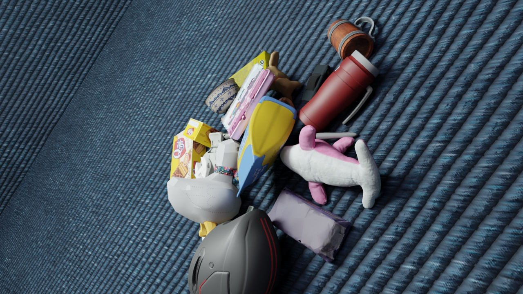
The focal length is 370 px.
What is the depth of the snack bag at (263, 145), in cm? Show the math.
Opposite edges: (279, 100), (237, 196)
Real size ≈ 24.9 cm
Apparent size = √((279 - 237)² + (196 - 100)²) = 105 px
Depth = focal length × real size / apparent size = 370 × 24.9 / 105 = 87.7 cm
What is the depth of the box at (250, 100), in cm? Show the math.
Opposite edges: (268, 66), (228, 135)
Real size ≈ 21.3 cm
Apparent size = √((268 - 228)² + (135 - 66)²) = 80 px
Depth = focal length × real size / apparent size = 370 × 21.3 / 80 = 98.5 cm
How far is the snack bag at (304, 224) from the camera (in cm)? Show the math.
Opposite edges: (272, 206), (341, 243)
Real size ≈ 17.0 cm
Apparent size = √((341 - 272)² + (243 - 206)²) = 78 px
Depth = focal length × real size / apparent size = 370 × 17.0 / 78 = 80.6 cm
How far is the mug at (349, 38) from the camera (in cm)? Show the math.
Opposite edges: (327, 32), (376, 32)
Real size ≈ 12.2 cm
Apparent size = 376 - 327 = 49 px
Depth = focal length × real size / apparent size = 370 × 12.2 / 49 = 92.1 cm
